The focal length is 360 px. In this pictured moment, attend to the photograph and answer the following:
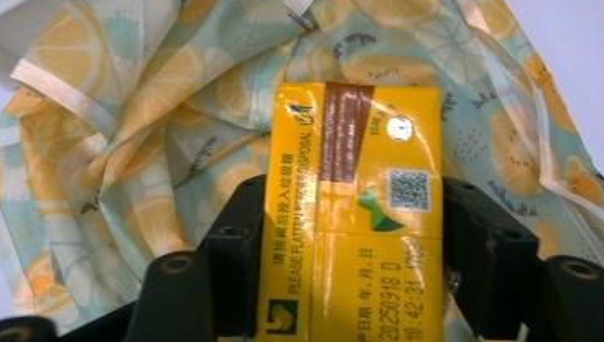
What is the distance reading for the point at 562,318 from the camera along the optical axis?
0.172 ft

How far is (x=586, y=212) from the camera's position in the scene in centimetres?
15.6

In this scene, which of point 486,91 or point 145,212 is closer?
point 145,212

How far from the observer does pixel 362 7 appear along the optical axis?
17.4 cm

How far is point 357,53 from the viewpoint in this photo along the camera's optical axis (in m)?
0.169

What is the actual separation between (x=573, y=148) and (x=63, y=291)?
0.250m

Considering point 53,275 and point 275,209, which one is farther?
point 53,275

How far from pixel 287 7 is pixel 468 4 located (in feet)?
0.299

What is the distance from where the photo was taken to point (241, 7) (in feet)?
0.526

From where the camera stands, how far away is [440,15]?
0.536ft

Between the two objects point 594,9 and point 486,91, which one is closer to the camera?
point 486,91

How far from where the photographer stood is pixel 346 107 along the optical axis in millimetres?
70

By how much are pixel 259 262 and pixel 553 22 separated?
0.812 feet

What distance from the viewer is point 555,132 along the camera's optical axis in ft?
0.540

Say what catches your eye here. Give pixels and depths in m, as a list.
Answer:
- yellow drink carton (357, 224): 0.067 m
- crumpled cloth (135, 125): 0.144 m

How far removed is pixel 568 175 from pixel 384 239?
0.487 feet

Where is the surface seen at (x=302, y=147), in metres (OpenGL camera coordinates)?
(0.000, 0.005, -0.070)

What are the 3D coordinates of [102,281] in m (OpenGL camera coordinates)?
(-0.066, -0.037, -0.122)
